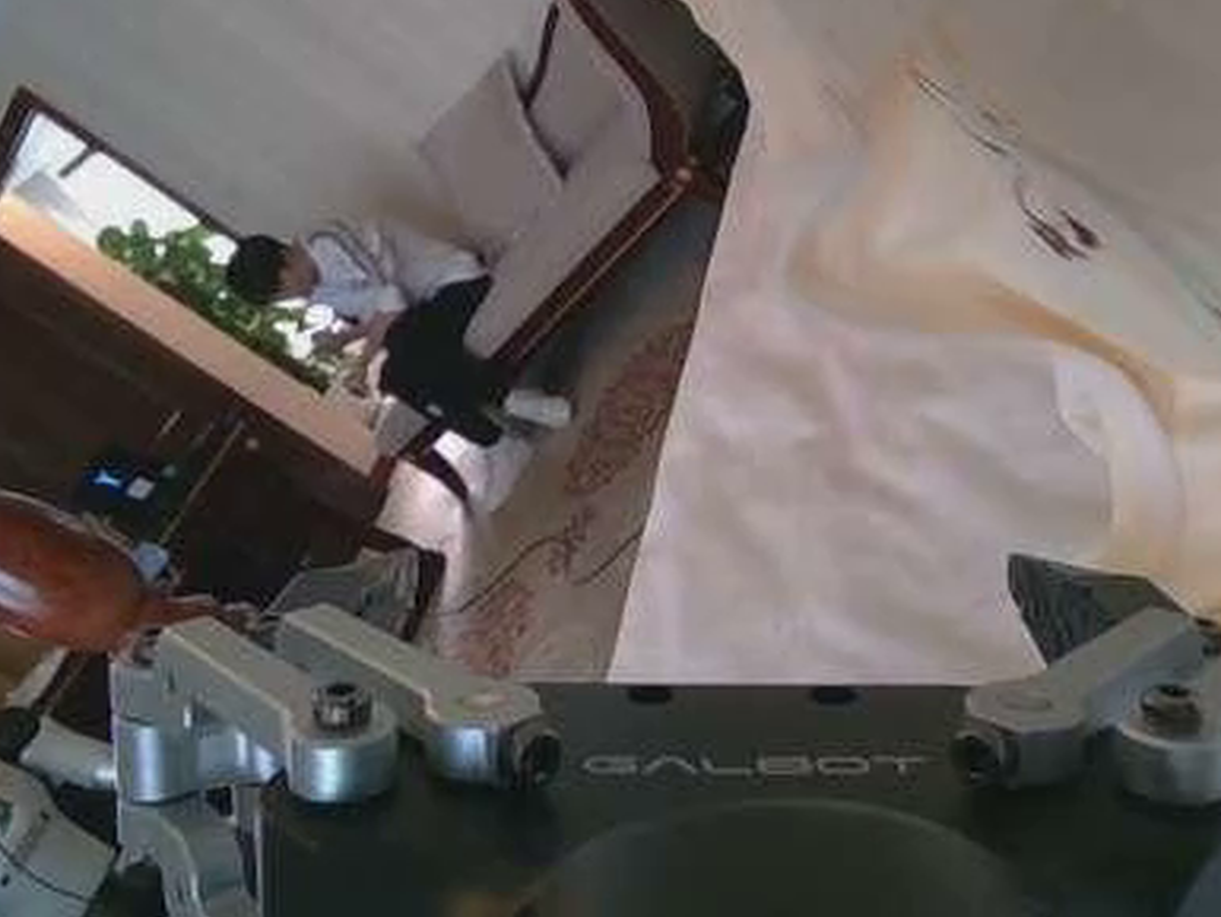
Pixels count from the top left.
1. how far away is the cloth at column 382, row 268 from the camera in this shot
That's 3.79 m.
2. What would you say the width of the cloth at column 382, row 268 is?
It measures about 0.27 m.
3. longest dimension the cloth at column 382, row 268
0.52 m.
